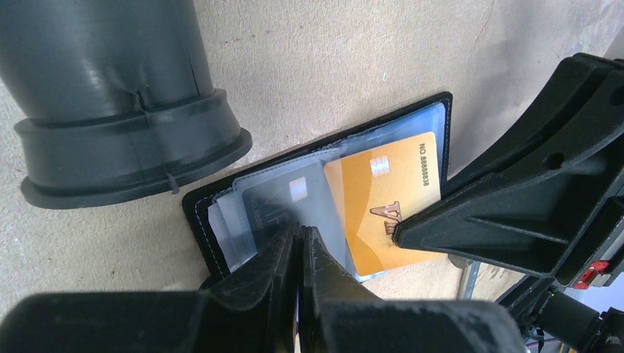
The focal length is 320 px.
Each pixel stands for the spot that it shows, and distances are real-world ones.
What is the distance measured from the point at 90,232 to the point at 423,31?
17.2 centimetres

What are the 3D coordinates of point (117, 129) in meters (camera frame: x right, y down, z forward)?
(-0.038, -0.010, 0.060)

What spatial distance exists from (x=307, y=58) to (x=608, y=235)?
0.500 feet

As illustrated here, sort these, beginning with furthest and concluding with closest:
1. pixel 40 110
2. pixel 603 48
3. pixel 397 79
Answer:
pixel 603 48 > pixel 397 79 > pixel 40 110

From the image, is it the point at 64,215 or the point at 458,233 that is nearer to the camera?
the point at 64,215

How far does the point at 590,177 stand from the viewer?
141 millimetres

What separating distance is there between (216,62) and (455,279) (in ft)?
0.921

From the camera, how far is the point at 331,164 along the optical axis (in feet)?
0.494

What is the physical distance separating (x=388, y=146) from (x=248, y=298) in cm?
10.9

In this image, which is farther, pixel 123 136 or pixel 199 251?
pixel 199 251

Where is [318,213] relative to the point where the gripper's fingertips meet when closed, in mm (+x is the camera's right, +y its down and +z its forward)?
(9, -7, 7)

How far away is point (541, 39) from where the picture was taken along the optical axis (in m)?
0.231

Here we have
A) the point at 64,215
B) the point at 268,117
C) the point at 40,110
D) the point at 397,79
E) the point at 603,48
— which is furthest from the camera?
the point at 603,48

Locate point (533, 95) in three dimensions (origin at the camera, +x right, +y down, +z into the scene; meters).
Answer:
(0.176, -0.068, 0.253)

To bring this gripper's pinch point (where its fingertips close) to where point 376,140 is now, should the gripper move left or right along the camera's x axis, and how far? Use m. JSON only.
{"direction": "right", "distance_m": 0.038}

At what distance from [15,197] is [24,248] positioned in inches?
0.70

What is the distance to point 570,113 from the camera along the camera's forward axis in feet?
0.477

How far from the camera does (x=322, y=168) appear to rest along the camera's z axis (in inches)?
5.83

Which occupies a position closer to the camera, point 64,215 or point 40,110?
point 40,110

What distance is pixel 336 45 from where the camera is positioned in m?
0.137

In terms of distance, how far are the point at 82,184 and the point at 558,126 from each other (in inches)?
7.28

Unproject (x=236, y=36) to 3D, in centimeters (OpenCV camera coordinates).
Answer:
(-2.9, -5.1, 11.3)

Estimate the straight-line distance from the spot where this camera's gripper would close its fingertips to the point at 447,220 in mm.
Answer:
77

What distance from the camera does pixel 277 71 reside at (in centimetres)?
12.6

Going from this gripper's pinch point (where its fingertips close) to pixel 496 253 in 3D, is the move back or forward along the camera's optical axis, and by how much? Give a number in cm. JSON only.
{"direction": "forward", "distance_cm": 2.2}

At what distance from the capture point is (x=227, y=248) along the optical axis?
0.445ft

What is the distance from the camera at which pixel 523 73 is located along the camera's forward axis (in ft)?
0.764
